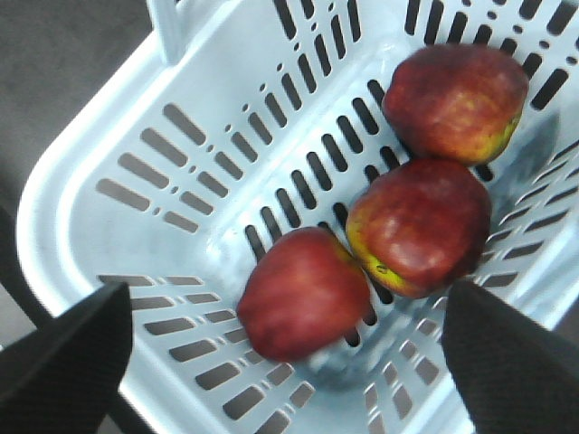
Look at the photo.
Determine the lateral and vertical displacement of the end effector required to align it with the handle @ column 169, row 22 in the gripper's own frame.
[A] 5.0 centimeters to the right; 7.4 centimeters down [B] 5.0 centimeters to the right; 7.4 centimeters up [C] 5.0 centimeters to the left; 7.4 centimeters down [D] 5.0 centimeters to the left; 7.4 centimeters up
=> D
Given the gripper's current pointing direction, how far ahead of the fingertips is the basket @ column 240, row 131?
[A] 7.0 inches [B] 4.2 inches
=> A
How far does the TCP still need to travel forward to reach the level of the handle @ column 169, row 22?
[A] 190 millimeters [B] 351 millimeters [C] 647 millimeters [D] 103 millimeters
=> D
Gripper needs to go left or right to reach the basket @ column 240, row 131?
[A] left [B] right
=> A
